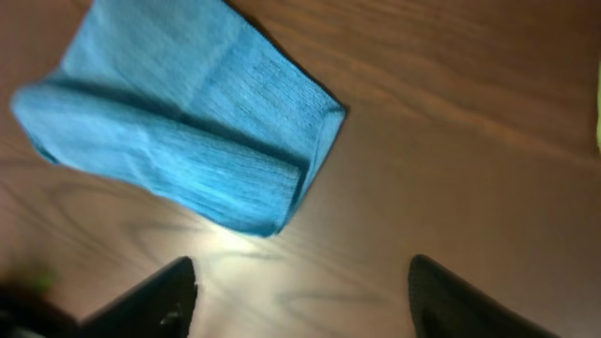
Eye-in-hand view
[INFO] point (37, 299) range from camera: 15.8in
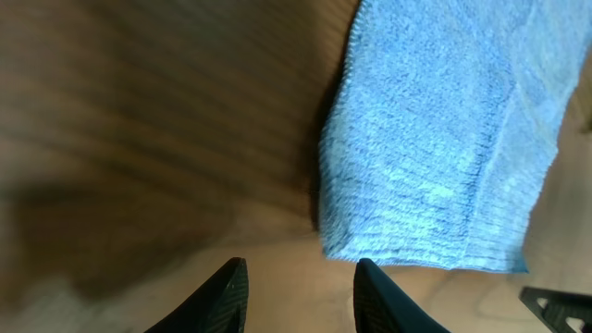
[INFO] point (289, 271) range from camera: 5.3in
